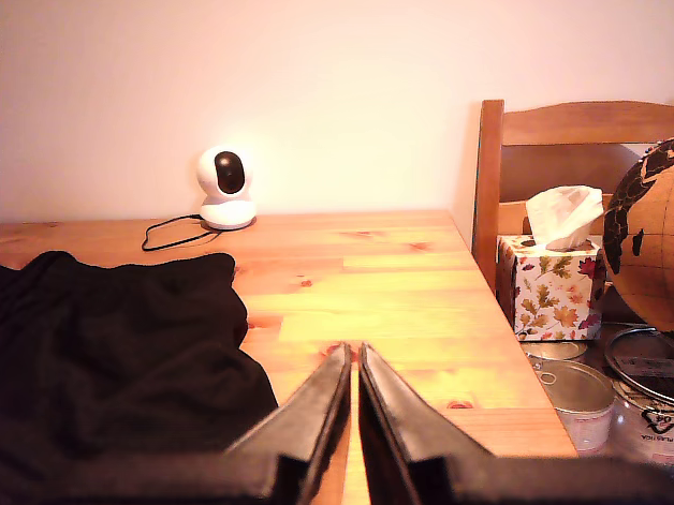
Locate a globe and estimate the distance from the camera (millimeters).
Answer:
[650,233], 495 millimeters

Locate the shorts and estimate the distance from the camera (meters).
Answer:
[115,351], 0.436 meters

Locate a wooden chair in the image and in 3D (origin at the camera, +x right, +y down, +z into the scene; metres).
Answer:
[565,136], at (0.341, -0.174, 0.727)

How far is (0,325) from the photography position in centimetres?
49.3

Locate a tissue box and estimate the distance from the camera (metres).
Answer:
(553, 275), 0.653 metres

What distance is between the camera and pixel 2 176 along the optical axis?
0.803 meters

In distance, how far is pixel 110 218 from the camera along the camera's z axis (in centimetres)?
82.7

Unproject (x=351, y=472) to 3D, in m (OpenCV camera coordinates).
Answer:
(0.009, 0.144, 0.319)

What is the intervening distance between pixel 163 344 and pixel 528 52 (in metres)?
0.621

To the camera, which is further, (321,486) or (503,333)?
(503,333)

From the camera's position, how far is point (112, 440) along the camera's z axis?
0.345 meters

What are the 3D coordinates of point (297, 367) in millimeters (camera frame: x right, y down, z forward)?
(-34, 101, 429)

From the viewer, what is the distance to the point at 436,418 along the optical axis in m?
0.089

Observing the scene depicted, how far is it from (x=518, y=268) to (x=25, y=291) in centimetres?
60.3

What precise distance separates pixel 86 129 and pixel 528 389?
724mm

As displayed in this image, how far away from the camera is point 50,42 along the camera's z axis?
715 millimetres

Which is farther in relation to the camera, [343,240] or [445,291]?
[343,240]

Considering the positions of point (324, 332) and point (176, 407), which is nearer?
point (176, 407)

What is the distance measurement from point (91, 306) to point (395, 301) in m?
0.318

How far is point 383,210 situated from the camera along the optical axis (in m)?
0.802

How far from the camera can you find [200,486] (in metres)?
0.053
